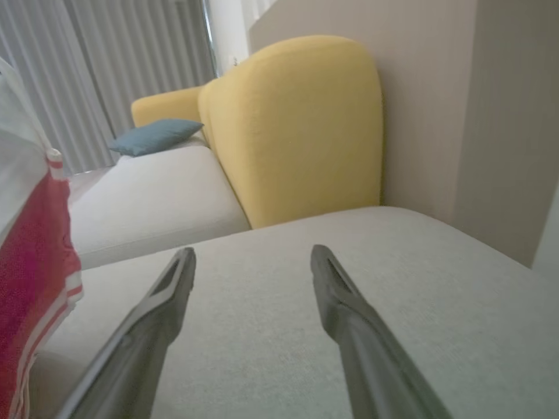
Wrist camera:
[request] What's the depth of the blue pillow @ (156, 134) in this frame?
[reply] 166.1cm
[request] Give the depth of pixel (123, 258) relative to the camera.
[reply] 61.7cm
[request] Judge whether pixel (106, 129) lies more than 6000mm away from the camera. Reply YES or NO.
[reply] NO
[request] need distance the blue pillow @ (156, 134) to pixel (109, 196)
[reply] 90.9cm
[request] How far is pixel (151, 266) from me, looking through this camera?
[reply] 43.7cm
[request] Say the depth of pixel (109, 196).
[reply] 86.7cm
